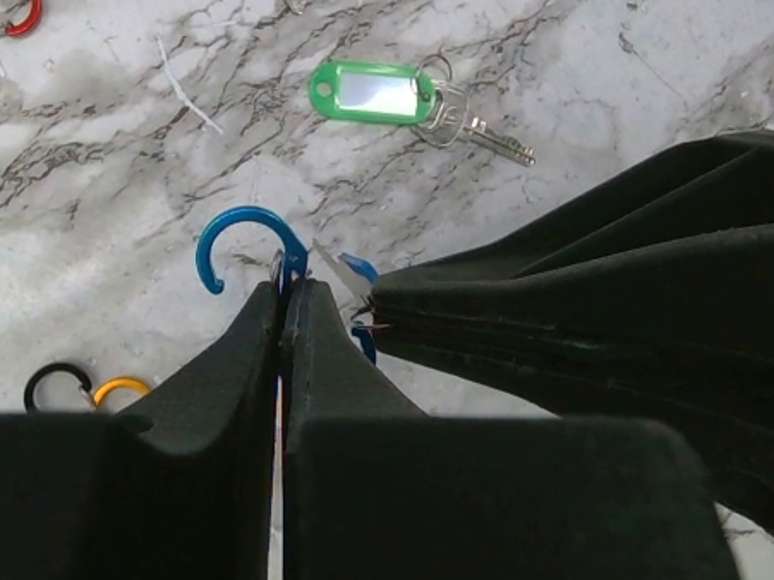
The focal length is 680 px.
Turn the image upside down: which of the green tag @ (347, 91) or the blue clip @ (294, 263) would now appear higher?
the blue clip
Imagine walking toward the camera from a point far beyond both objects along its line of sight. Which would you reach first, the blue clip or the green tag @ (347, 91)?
the green tag
